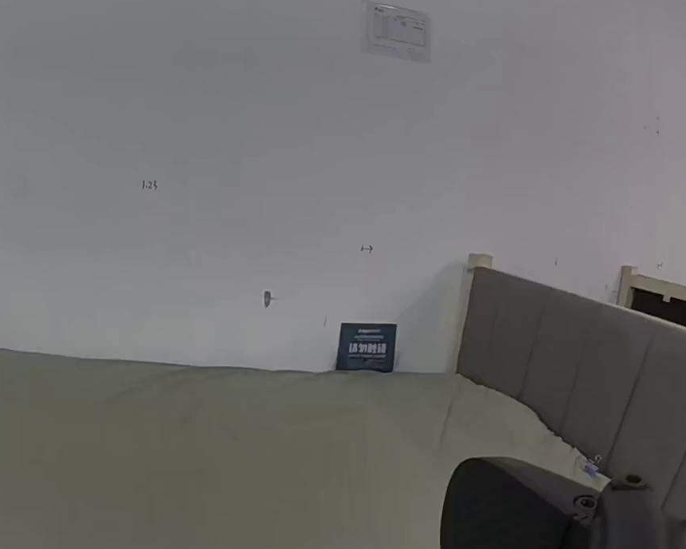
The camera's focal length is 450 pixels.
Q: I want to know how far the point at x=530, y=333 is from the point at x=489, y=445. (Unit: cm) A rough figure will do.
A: about 31 centimeters
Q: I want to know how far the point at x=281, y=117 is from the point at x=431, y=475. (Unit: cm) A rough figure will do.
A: about 92 centimeters
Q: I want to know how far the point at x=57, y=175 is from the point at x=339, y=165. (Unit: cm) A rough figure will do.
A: about 76 centimeters
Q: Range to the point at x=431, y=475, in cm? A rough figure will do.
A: about 76 centimeters
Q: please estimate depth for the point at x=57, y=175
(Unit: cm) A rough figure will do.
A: about 98 centimeters
